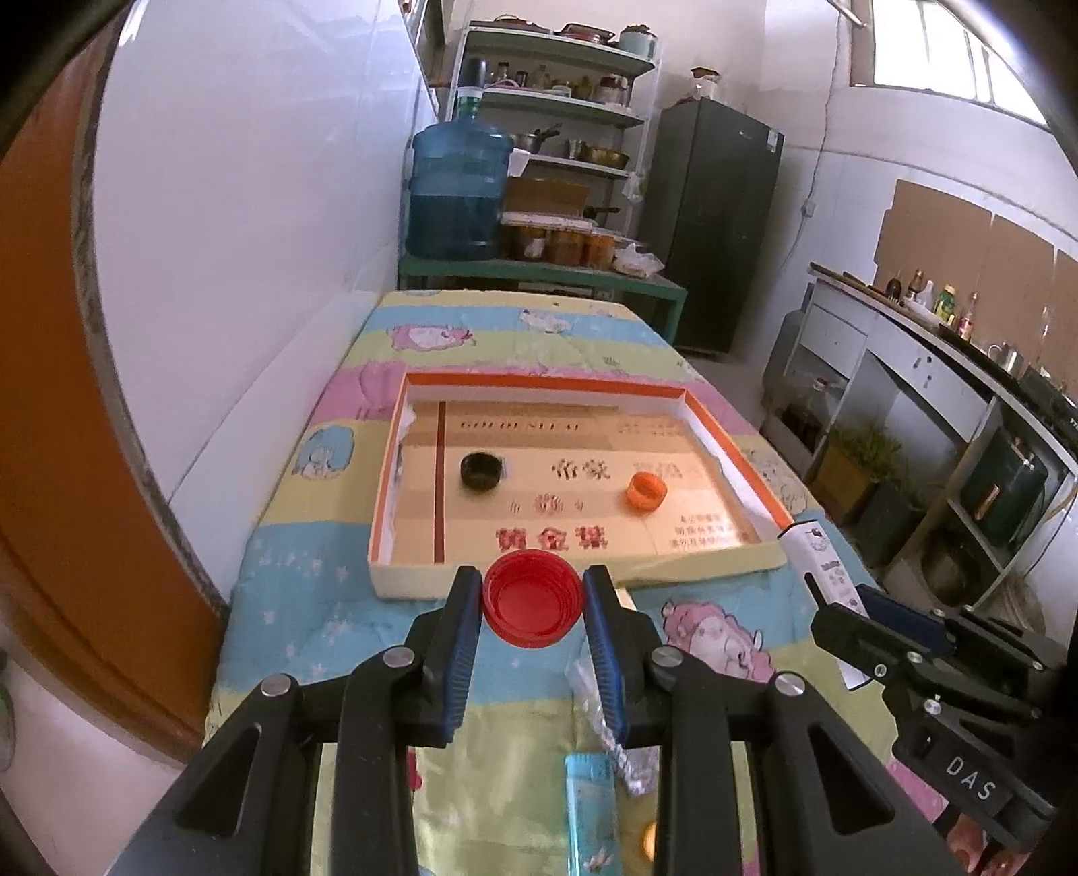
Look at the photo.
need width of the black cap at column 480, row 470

3.3 centimetres

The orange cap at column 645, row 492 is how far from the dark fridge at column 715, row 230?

209.8 centimetres

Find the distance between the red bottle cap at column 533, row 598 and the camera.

12.3 centimetres

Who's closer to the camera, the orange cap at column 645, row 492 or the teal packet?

the teal packet

